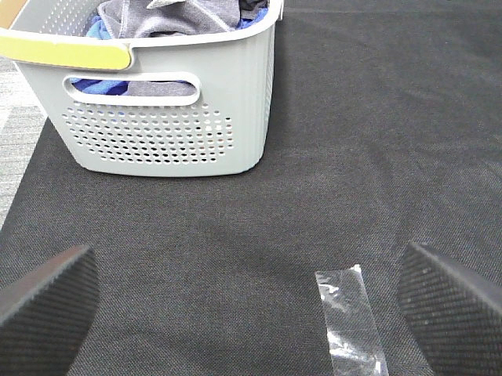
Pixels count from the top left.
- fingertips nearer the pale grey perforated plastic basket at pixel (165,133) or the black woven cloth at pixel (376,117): pale grey perforated plastic basket
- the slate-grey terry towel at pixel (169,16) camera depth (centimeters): 45.4
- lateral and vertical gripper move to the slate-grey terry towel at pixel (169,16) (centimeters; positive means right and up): (-8.8, +8.0)
